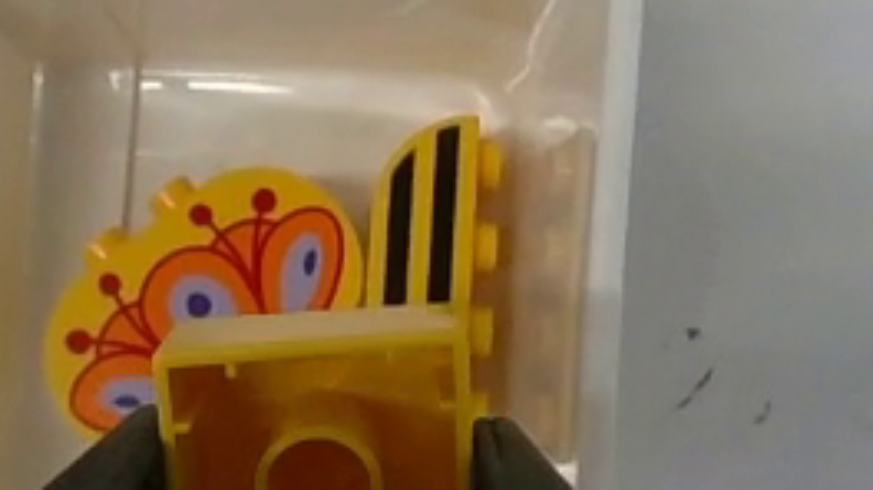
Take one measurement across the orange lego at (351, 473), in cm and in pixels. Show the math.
Real size: about 3.0 cm
Endpoints: (171, 486), (468, 465)
Apparent size = sqrt((468 - 171)^2 + (486 - 465)^2) = 298 px
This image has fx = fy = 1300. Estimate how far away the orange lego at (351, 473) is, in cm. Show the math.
Depth = focal length * real size / apparent size = 1300 * 3.0 / 298 = 13.1 cm
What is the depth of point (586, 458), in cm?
17.5
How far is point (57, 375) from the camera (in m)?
0.236
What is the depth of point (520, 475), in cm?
12.1
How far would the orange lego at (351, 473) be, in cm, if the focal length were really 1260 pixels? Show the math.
Depth = focal length * real size / apparent size = 1260 * 3.0 / 298 = 12.7 cm
